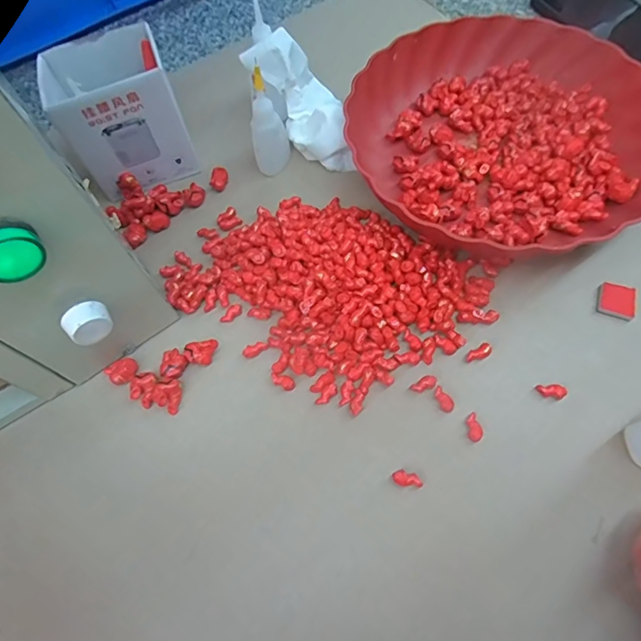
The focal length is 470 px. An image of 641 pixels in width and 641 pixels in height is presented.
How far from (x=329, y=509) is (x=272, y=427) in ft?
0.21

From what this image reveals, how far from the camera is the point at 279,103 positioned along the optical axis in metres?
0.41

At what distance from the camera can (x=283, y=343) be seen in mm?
337

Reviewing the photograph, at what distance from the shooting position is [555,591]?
26.6cm

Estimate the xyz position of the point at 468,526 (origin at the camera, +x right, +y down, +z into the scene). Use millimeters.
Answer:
(90, 125, 285)

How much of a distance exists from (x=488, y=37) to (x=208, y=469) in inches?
17.28

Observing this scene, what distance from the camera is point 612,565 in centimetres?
26.9

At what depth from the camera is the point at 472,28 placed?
425 mm

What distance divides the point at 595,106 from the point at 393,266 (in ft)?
0.78

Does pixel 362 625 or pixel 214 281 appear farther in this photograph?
pixel 214 281

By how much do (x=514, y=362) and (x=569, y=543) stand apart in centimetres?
11.4

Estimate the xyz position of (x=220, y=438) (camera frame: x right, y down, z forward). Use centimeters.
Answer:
(-6.8, 7.9, 31.6)

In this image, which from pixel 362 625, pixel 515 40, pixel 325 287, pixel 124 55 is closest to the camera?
pixel 362 625

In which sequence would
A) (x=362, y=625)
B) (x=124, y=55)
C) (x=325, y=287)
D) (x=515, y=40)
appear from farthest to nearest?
(x=515, y=40)
(x=124, y=55)
(x=325, y=287)
(x=362, y=625)

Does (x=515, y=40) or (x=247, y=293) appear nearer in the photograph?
(x=247, y=293)

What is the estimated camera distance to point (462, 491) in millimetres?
293

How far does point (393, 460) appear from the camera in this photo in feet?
0.99

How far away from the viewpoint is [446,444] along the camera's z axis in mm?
304

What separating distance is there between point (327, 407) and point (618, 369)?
0.652 feet

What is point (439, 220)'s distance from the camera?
361 mm

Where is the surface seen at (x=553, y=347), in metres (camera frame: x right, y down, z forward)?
(0.162, 0.019, 0.327)

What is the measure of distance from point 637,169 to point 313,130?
0.26 meters

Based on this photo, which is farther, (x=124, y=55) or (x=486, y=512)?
(x=124, y=55)
